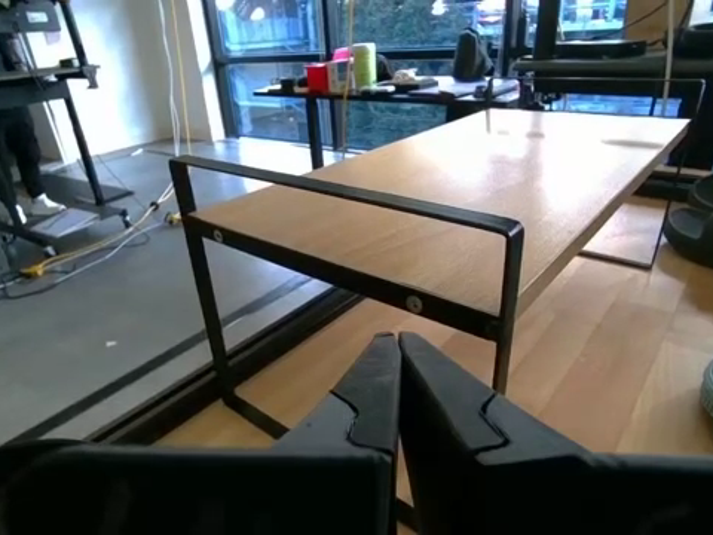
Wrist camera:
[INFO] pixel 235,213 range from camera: 0.3 m
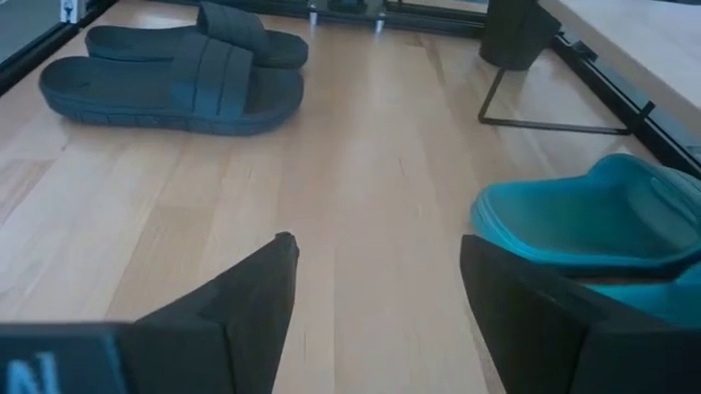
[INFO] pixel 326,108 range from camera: 0.4 m
